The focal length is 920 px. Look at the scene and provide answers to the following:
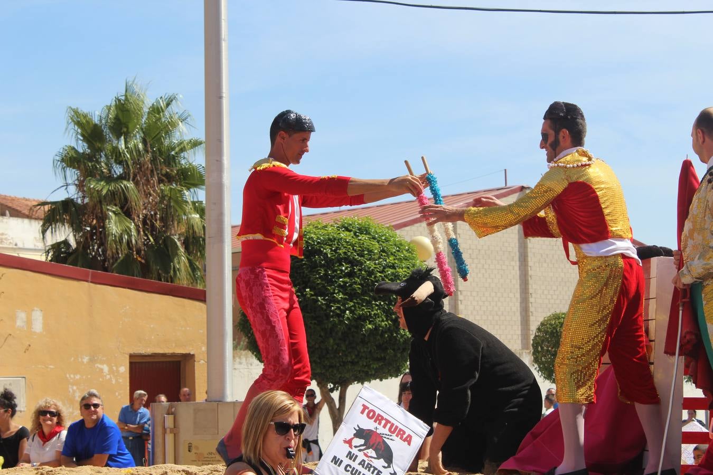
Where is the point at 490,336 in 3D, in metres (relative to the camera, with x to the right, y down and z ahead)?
(0.86, 0.64, 5.91)

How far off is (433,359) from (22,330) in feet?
35.8

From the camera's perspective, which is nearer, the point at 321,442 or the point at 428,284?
the point at 428,284

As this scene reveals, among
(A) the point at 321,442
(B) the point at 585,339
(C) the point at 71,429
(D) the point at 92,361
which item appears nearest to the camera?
(B) the point at 585,339

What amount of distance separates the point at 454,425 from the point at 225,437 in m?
1.36

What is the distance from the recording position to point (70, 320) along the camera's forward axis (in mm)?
15539

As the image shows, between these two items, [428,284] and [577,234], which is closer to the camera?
[577,234]

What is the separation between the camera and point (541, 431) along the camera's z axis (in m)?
5.36

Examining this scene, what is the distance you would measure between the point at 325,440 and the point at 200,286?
446cm

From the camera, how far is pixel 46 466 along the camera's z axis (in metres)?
7.38

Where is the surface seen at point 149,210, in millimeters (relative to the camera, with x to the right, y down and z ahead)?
(-4580, -589, 20422)

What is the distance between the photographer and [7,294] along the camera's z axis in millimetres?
14820

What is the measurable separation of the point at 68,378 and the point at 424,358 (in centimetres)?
1092

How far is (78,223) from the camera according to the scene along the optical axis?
65.5 ft

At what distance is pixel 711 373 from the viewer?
4605 millimetres

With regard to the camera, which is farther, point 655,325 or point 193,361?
point 193,361

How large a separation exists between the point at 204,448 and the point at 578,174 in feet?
13.6

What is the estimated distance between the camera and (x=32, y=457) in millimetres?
7914

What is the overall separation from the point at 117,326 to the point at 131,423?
14.0 ft

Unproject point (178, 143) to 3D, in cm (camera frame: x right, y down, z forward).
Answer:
(-403, -213, 2095)

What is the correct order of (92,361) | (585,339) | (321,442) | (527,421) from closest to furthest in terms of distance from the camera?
(585,339) < (527,421) < (92,361) < (321,442)

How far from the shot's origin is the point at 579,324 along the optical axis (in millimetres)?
4797

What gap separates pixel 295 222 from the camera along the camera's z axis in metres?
5.77
